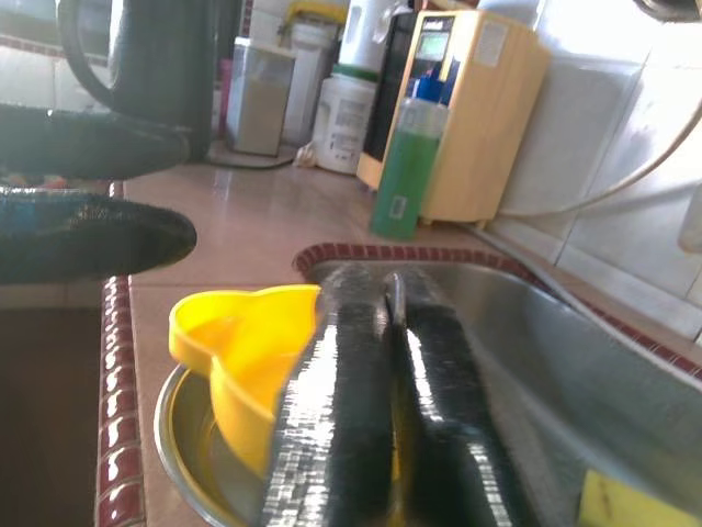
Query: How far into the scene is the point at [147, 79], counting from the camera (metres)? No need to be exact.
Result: 0.63 m
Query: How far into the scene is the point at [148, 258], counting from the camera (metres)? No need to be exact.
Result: 0.14 m
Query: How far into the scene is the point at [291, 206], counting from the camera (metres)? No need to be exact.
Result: 0.62 m
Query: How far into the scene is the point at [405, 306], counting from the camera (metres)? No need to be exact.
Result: 0.08 m
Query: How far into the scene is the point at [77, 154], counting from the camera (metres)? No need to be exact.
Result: 0.18 m
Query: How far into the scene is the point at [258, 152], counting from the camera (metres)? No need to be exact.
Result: 0.89 m
